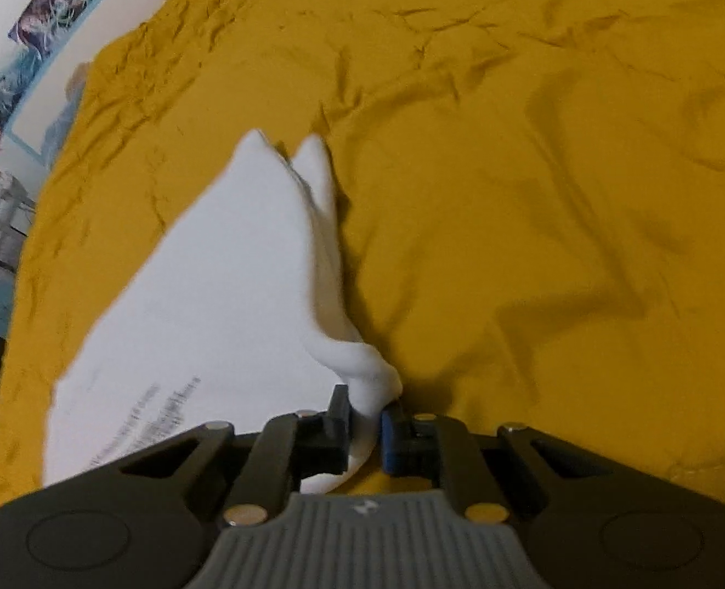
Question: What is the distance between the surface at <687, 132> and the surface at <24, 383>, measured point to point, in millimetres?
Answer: About 964 millimetres apart.

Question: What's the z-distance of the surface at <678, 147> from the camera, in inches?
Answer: 5.0 inches or so.

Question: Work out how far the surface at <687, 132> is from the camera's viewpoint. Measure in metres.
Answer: 0.125 metres from the camera.

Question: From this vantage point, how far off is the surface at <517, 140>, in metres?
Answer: I'd estimate 0.175 metres.

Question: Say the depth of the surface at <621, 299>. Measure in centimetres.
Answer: The depth is 12.0 centimetres.

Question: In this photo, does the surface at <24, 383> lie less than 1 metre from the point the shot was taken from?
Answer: Yes.

